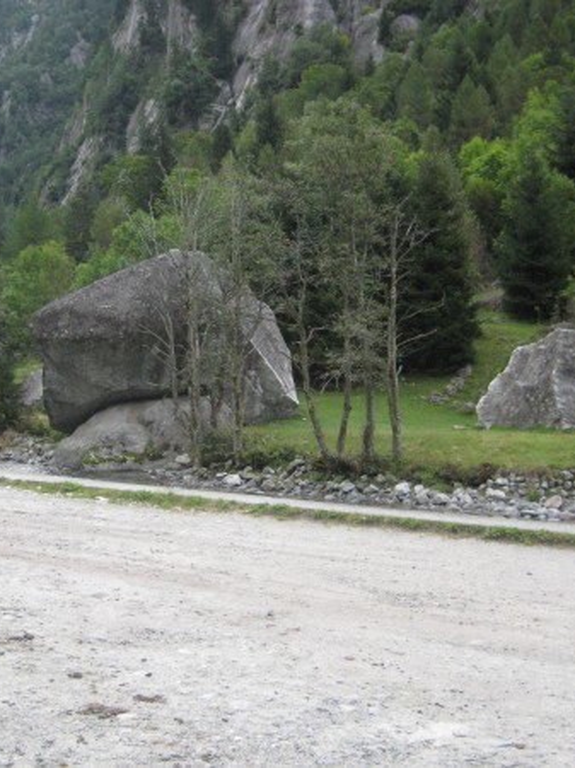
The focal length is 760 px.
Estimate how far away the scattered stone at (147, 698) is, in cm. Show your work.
Endpoints: (132, 698), (165, 699)
Physical size ≈ 24.7 cm
Size in the image = √((165 - 132)² + (699 - 698)²) = 33 px
Depth = focal length × physical size / size in the image = 760 × 24.7 / 33 = 568.8 cm
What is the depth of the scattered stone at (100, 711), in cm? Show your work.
Endpoints: (83, 706), (126, 713)
Physical size ≈ 30.7 cm
Size in the image = √((126 - 83)² + (713 - 706)²) = 44 px
Depth = focal length × physical size / size in the image = 760 × 30.7 / 44 = 530.3 cm
